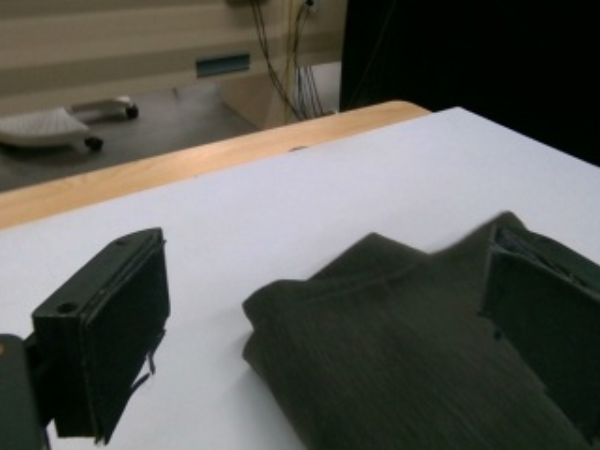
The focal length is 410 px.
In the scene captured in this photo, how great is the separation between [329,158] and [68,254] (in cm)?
26.8

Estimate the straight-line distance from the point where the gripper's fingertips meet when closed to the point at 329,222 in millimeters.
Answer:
241

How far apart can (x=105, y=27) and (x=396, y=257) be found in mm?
1256

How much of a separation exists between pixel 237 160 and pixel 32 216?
0.703ft

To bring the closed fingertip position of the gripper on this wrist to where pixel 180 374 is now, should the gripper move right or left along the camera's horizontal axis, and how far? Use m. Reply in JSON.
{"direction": "left", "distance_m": 0.073}

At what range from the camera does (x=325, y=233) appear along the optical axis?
0.341 m

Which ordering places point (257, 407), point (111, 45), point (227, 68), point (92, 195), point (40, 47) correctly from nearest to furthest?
point (257, 407), point (92, 195), point (40, 47), point (111, 45), point (227, 68)

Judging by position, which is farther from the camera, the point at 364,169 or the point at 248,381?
the point at 364,169

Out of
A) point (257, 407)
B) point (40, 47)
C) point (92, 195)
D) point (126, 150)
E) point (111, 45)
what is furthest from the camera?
point (126, 150)

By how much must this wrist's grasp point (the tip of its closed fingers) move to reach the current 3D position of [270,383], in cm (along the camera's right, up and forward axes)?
(-2.0, -7.5, 9.7)

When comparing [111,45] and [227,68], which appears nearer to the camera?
[111,45]

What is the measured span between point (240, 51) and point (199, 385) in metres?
1.429

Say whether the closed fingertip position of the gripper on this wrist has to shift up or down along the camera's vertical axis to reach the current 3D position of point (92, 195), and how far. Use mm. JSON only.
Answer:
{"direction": "up", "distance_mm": 36}

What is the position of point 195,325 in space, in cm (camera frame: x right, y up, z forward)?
(-6.7, -6.4, 25.7)

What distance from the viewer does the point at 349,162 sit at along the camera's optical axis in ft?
1.444

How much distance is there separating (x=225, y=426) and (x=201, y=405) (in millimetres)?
18

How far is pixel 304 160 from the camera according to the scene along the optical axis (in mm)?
437

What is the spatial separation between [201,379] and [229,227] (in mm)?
140

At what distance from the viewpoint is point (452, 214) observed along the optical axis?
0.373m

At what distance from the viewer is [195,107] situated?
2070 mm

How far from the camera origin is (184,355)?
0.785 ft

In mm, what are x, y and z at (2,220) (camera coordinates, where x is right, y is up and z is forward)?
(-270, 4, 354)

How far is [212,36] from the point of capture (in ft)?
4.483

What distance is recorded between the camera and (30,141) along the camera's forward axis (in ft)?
4.988

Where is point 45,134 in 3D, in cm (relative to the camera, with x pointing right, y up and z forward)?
(-98.7, 35.3, 152.6)

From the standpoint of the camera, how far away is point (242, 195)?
376 millimetres

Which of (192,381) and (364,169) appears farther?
(364,169)
